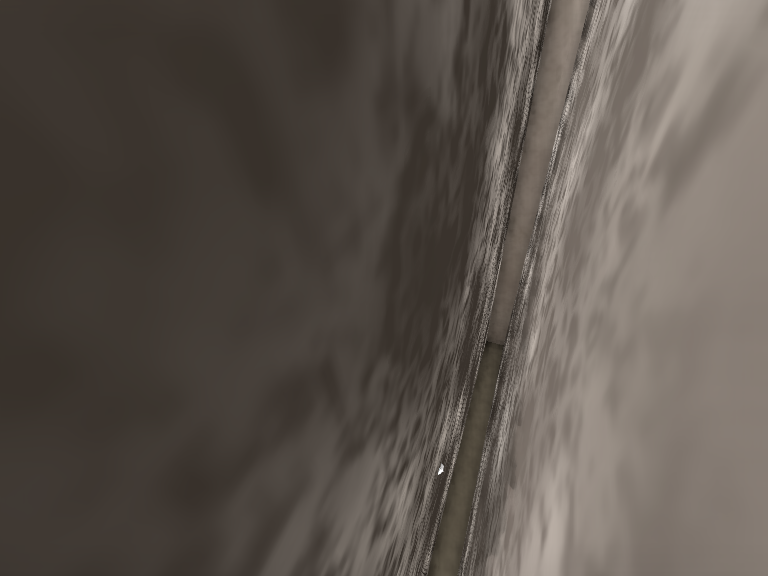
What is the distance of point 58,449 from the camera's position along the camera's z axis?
4.6cm

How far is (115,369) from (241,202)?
3.6cm

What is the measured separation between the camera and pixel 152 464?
0.197 feet

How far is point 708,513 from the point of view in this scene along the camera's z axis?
0.221 ft

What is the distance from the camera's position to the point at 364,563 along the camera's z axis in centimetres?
23.3

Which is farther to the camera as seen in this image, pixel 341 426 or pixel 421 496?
pixel 421 496

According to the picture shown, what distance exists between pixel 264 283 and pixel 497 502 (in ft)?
1.66

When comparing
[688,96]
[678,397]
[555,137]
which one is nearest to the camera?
[678,397]

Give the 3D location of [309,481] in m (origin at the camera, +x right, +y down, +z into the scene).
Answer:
(-0.028, 0.072, 0.123)

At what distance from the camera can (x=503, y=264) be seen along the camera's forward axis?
1.58 metres

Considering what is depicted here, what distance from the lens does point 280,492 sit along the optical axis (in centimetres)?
10.5

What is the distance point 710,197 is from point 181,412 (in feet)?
0.47

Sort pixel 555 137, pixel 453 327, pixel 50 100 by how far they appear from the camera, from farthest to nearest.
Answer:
pixel 555 137, pixel 453 327, pixel 50 100

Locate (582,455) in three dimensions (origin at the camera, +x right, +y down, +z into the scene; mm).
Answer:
(91, 77, 151)

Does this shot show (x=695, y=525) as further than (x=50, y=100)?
Yes

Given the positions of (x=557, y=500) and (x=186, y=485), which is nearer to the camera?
(x=186, y=485)

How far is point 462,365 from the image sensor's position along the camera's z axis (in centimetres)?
68.6

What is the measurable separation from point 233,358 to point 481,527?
0.73 m

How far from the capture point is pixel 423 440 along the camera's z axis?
0.38 m

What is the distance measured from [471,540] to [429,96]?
1.01m

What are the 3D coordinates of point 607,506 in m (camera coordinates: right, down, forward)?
(0.077, 0.076, 0.114)

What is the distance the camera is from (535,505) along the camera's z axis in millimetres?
221

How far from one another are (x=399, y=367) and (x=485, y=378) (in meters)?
1.71
